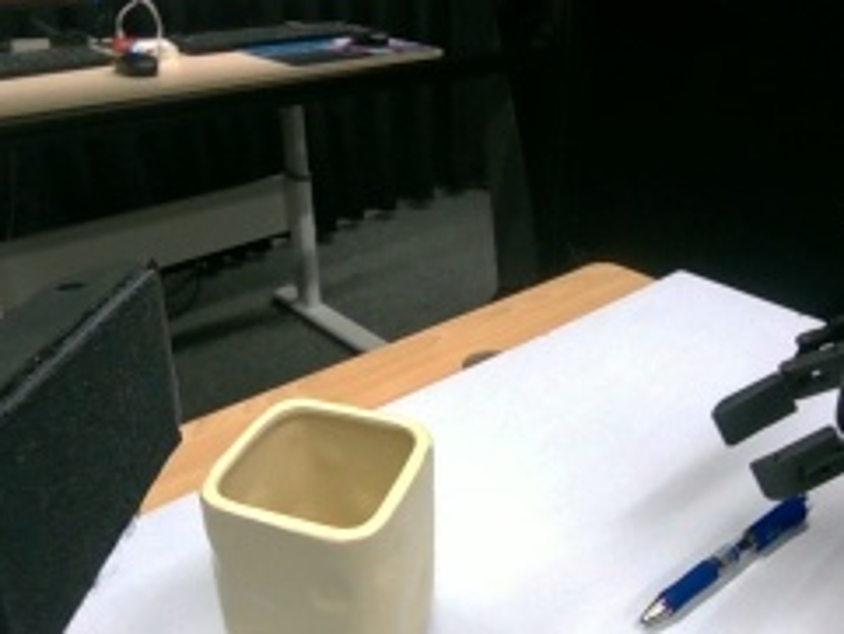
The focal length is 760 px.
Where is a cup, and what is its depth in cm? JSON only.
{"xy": [316, 492], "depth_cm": 37.7}
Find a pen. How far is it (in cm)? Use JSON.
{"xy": [782, 523], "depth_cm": 42.6}
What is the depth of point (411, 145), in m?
2.69
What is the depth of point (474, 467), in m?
0.49
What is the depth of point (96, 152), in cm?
195.4
